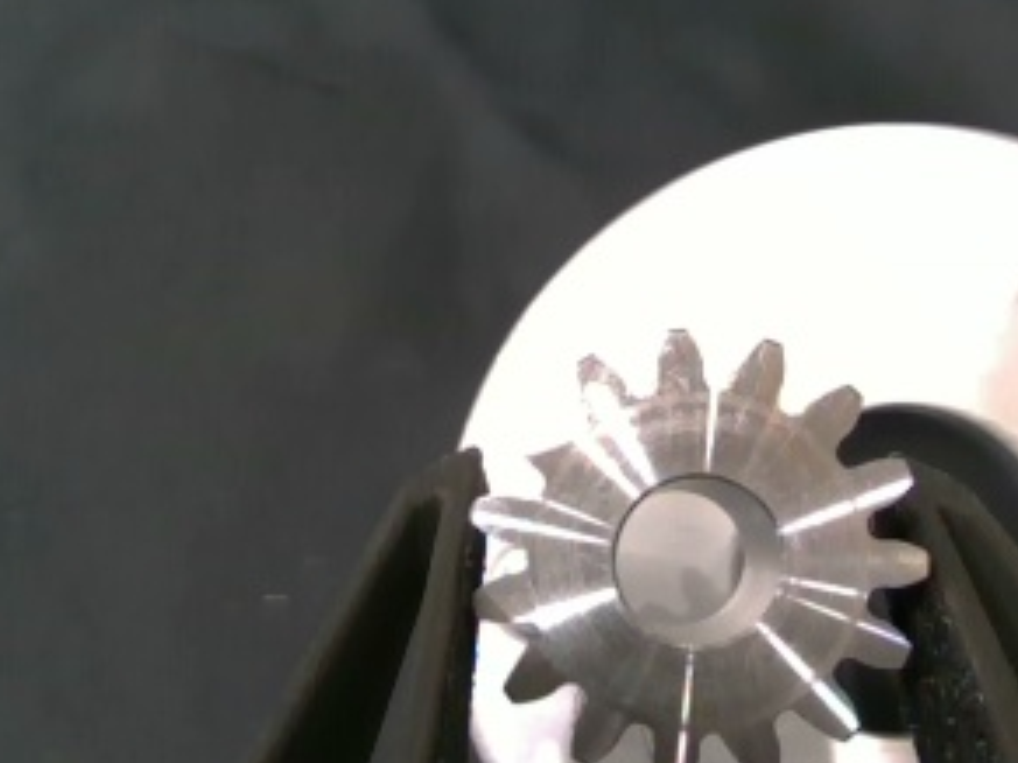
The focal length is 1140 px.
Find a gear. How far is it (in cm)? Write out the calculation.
Position in the image: (690, 593)
Endpoints: (572, 747), (828, 393)
Size in the image = √((828 - 572)² + (747 - 393)²) = 437 px
Physical size ≈ 4.2 cm
Distance = focal length × physical size / size in the image = 1140 × 4.2 / 437 = 11.0 cm
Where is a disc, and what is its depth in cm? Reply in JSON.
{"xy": [851, 246], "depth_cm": 17.0}
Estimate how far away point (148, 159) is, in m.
0.178
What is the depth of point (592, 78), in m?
0.180
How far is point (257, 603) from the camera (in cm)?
17.5
